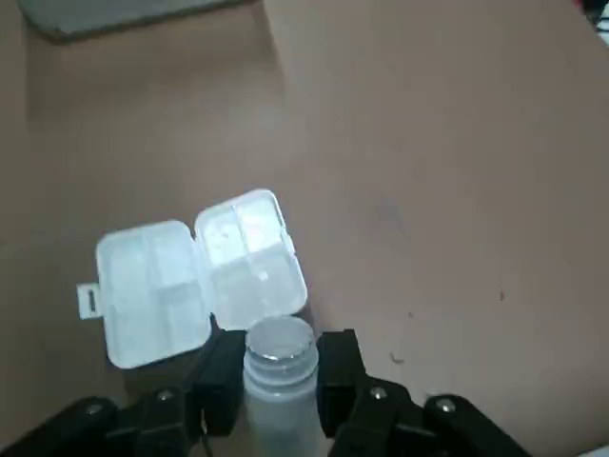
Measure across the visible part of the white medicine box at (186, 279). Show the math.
Actual span ≈ 16.3 cm
Edge pixels: (80, 313), (293, 247)
Span in pixels = sqrt((293 - 80)^2 + (313 - 247)^2) = 223 px
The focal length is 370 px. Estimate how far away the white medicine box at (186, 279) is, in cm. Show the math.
Depth = focal length * actual span / span in pixels = 370 * 16.3 / 223 = 27.0 cm
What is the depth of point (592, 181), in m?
0.338
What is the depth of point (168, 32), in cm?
42.0
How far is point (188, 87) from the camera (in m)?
0.390
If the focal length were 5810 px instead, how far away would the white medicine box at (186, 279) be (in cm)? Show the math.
Depth = focal length * actual span / span in pixels = 5810 * 16.3 / 223 = 424.7 cm
